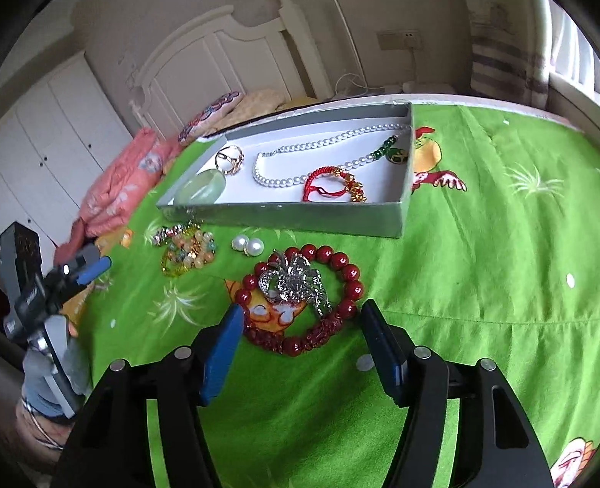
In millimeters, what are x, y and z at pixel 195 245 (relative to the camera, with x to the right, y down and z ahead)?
(-97, 1, 204)

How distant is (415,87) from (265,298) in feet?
3.004

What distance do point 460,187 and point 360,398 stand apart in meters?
0.164

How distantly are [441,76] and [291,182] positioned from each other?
3.062ft

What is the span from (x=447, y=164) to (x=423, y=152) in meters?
0.030

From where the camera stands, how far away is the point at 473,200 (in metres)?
0.139

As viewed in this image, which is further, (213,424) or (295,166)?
(295,166)

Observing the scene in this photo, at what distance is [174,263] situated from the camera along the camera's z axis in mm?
213

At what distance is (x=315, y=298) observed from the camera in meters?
0.132

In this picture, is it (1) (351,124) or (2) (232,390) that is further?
(1) (351,124)

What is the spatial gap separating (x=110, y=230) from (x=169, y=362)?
1292 millimetres

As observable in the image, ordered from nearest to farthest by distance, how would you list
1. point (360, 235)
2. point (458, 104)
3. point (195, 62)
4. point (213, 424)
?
point (213, 424) → point (360, 235) → point (458, 104) → point (195, 62)

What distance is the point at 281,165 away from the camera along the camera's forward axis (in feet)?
0.848

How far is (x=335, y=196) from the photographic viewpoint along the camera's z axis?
0.622 feet

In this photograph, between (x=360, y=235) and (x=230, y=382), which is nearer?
(x=230, y=382)

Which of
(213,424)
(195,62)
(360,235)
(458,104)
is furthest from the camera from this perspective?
(195,62)

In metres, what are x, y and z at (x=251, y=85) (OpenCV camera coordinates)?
(-0.244, -0.799, 0.979)

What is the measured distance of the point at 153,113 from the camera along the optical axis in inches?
52.76

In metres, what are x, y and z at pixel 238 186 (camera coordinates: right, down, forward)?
(-0.072, -0.067, 0.264)

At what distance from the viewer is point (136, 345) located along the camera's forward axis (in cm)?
16.9

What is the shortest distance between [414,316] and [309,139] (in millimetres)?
240

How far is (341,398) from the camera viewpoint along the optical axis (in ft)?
0.318

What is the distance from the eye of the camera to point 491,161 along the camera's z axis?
15.3 centimetres
